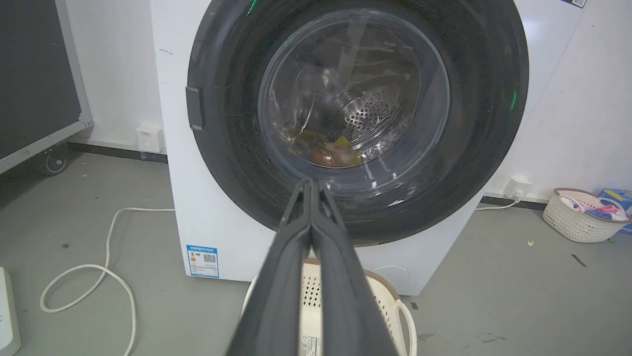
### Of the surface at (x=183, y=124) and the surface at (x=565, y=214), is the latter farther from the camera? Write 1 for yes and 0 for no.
1

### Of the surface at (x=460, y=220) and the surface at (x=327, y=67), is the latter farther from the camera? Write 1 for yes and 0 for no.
0

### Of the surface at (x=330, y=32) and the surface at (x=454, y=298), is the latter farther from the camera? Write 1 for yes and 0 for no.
1

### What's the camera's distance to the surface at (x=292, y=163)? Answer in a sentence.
Seen from the camera, the surface at (x=292, y=163) lies at a depth of 45.9 centimeters.

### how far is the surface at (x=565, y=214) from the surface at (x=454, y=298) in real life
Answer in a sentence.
The 3D distance between the surface at (x=454, y=298) and the surface at (x=565, y=214) comes to 74.4 centimeters.

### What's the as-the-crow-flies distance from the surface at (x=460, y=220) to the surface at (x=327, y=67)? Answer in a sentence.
The segment joining the surface at (x=460, y=220) and the surface at (x=327, y=67) has a length of 41.5 centimeters.

